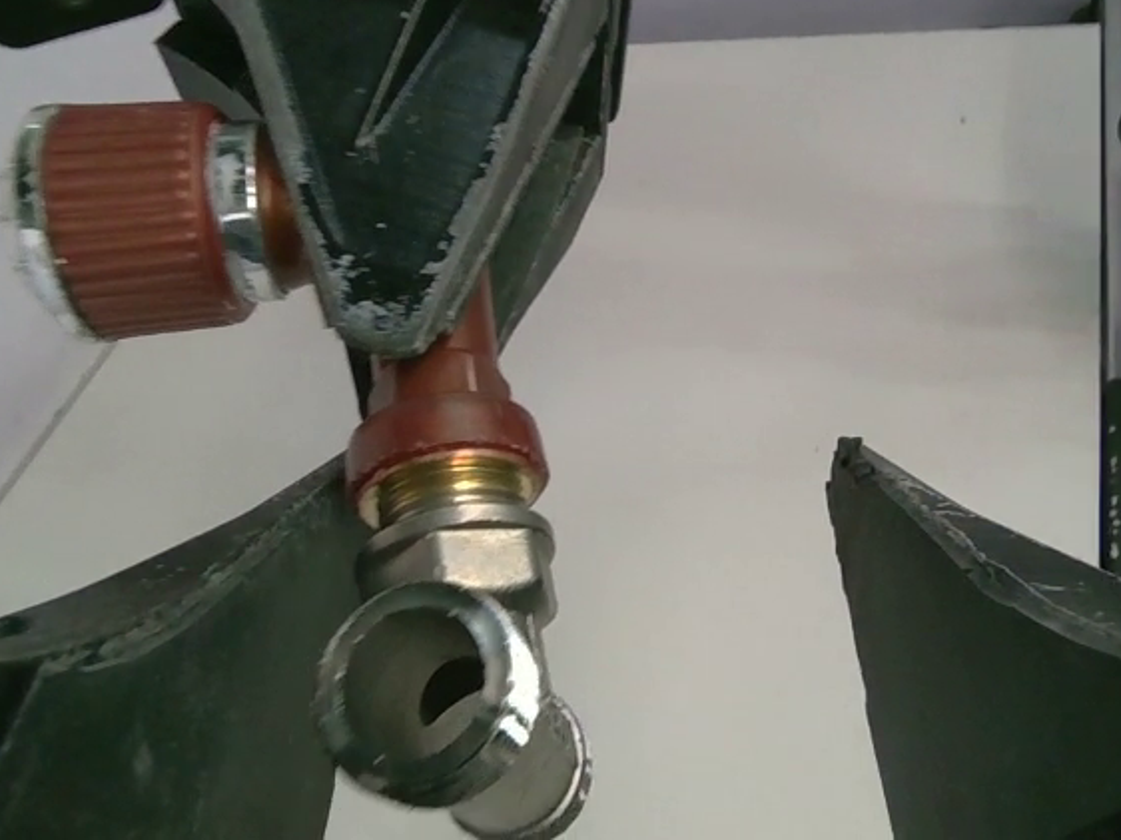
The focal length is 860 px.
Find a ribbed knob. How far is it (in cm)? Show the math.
Position in the image: (144, 202)
Endpoints: (150, 104), (155, 331)
Size in the image = sqrt((155 - 150)^2 + (331 - 104)^2) = 227 px
Actual size ≈ 3.6 cm
Depth = focal length * actual size / size in the image = 860 * 3.6 / 227 = 13.6 cm
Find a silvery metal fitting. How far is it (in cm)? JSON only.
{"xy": [451, 729], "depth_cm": 8.5}
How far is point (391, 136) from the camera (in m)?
0.131
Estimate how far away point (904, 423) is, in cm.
46.7
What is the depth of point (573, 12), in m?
0.138
